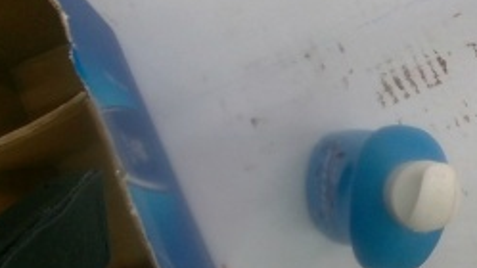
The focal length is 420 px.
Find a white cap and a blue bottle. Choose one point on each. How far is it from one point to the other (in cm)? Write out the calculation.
White cap: pixel (422, 188), depth ≈ 18.2 cm
Blue bottle: pixel (382, 186), depth ≈ 20.2 cm
Difference in the image plane ≈ 1.2 cm
Depth difference = 20.2 - 18.2 = 2.0 cm
Total distance = √(difference in the image plane² + depth difference²) = √(1.2² + 2.0²) = 2.3 cm
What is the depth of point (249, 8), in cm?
37.3
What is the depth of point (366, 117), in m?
0.378
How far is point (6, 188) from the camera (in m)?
0.276
